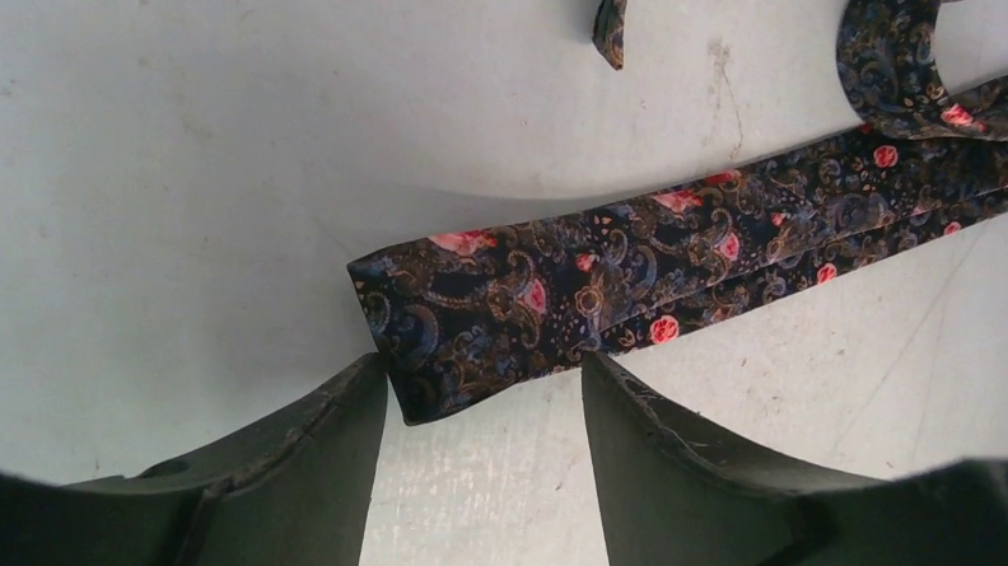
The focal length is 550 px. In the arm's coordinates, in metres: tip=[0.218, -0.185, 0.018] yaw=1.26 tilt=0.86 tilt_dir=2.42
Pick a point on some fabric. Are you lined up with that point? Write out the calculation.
Fabric: pixel (493, 303)
Where the gripper would land if it went straight down: (474, 363)
Error right in the picture ≈ 0.001 m
Error up in the picture ≈ 0.017 m
Picture right, in the arm's axes = (cos(yaw), sin(yaw)) = (cos(1.26), sin(1.26)) = (0.306, 0.952)
Picture up, in the arm's axes = (-sin(yaw), cos(yaw)) = (-0.952, 0.306)
Move = error right · picture right + error up · picture up = 0.001 · (0.306, 0.952) + 0.017 · (-0.952, 0.306) = (-0.016, 0.006) m
Goal = tip + move = (0.218, -0.185) + (-0.016, 0.006) = (0.202, -0.179) m
Distance to move = √((-0.016)² + 0.006²) = 0.017 m
Lined up (within 0.02 m)? 0.017 < 0.02, so yes
